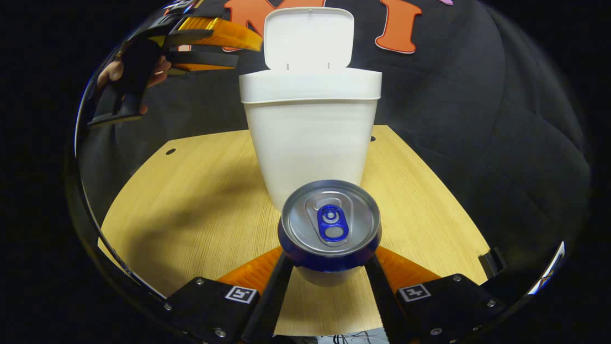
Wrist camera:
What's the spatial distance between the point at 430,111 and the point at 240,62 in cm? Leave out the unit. 62
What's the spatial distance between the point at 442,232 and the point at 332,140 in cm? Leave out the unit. 29
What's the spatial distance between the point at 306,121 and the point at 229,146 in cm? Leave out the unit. 47
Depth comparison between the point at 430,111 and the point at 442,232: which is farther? point at 430,111
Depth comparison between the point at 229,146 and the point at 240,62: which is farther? point at 229,146
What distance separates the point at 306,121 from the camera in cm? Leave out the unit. 21
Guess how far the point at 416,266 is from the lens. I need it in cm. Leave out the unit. 8
